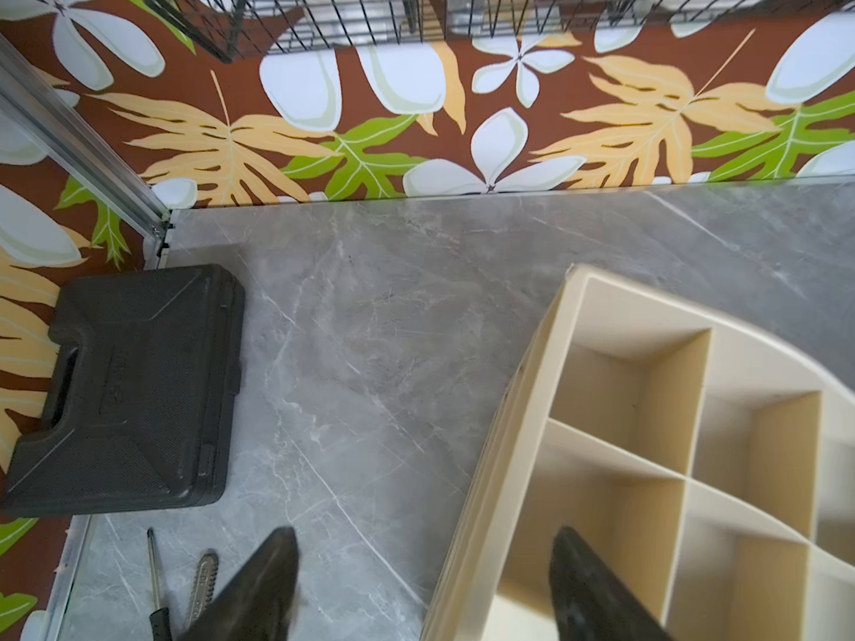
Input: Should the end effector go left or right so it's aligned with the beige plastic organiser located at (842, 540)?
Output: right
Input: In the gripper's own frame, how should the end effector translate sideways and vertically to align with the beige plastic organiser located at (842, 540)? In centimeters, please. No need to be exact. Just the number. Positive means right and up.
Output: [17, -5]
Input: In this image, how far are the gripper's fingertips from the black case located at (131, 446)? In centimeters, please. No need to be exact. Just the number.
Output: 38
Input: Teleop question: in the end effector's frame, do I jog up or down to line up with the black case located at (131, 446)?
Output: down
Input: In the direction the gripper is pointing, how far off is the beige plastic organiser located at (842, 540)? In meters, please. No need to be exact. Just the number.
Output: 0.04
